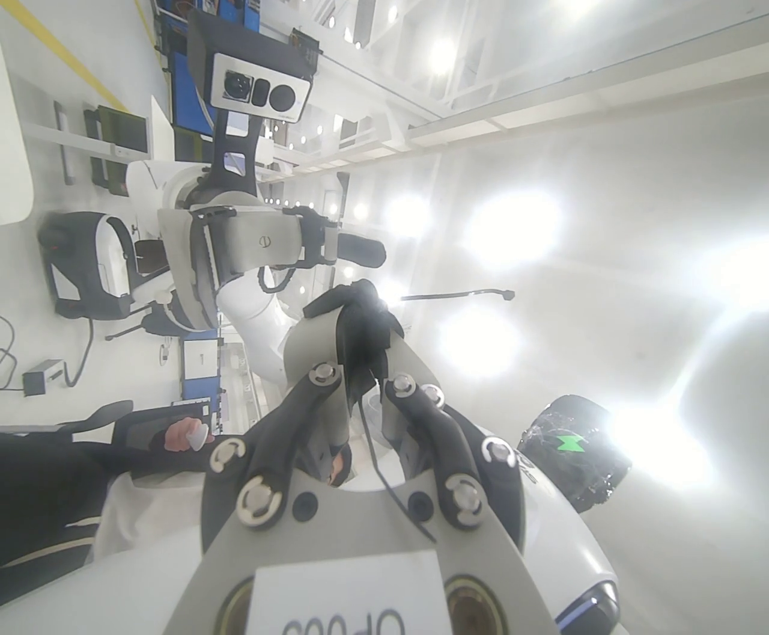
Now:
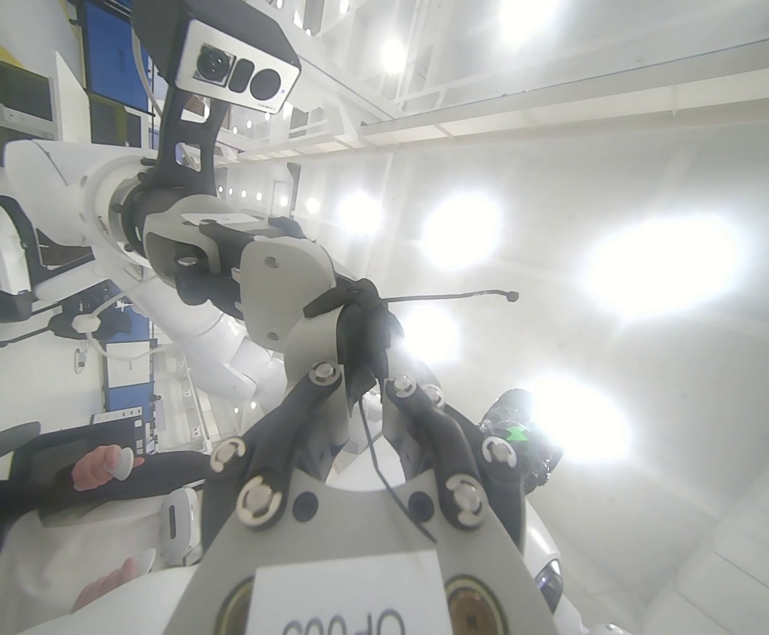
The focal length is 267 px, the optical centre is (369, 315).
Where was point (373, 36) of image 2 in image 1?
[422, 39]
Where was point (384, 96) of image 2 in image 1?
[433, 97]
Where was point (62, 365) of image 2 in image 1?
[151, 358]
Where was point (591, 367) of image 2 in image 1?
[680, 383]
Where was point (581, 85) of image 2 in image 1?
[665, 55]
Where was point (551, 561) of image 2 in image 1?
[603, 582]
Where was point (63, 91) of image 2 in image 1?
[155, 126]
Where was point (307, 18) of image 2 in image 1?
[357, 32]
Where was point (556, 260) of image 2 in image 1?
[633, 257]
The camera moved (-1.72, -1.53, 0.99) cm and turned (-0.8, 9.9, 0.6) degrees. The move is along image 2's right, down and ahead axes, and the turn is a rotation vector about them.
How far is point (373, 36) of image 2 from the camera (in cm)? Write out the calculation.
Same point in image 1: (422, 39)
Lens distortion: small
Without the rotation = (422, 39) rotated by (0.8, -9.9, -0.6) degrees = (373, 36)
Parallax in x = 373 - 373 = 0 px, too small to triangulate
Estimated depth ≈ 485.6 cm
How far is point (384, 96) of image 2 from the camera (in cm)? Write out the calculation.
Same point in image 1: (433, 97)
Lens distortion: small
Without the rotation = (433, 97) rotated by (0.8, -9.9, -0.6) degrees = (384, 96)
Parallax in x = 384 - 384 = 0 px, too small to triangulate
Estimated depth ≈ 525.5 cm
